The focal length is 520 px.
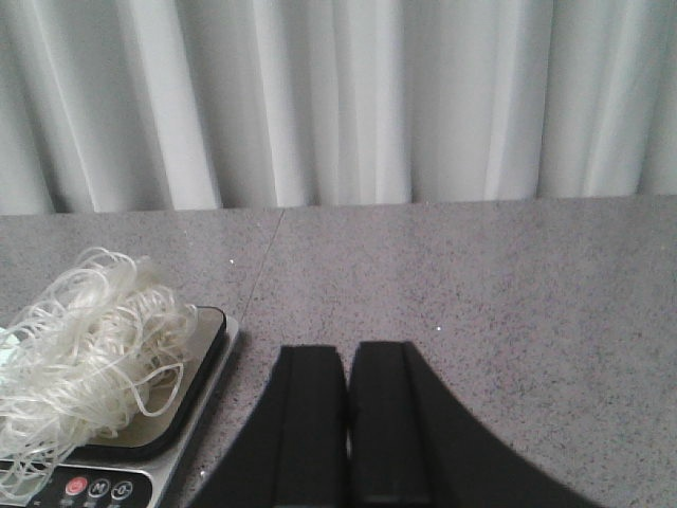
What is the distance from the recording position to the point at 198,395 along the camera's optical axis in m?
0.378

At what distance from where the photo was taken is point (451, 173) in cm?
69.3

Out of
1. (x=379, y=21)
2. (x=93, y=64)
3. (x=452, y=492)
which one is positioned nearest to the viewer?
(x=452, y=492)

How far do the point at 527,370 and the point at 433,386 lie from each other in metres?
0.358

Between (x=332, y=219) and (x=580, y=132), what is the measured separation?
1.060ft

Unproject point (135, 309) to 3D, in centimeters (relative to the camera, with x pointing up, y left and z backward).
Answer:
(-4.4, 12.8, -33.7)

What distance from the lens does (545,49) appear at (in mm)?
594

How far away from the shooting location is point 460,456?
0.069 meters

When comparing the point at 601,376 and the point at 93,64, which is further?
the point at 93,64

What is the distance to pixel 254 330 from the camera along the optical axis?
472 millimetres

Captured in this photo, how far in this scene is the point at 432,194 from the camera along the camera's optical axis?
2.319 feet

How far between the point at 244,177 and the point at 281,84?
0.151m

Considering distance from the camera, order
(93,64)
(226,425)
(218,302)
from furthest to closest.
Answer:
(93,64)
(218,302)
(226,425)

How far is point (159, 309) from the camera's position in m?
0.348

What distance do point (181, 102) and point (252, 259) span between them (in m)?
0.230

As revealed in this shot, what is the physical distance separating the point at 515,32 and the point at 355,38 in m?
0.178

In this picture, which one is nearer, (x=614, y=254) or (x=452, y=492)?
(x=452, y=492)

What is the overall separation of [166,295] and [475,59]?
456mm

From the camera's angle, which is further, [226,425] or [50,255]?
[50,255]

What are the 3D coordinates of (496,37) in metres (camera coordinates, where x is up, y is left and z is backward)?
(0.233, -0.185, -0.600)

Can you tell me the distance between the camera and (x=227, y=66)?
0.653 metres

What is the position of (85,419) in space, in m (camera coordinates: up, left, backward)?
(-0.100, 0.141, -0.297)

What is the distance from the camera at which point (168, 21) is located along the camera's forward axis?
60.1 centimetres
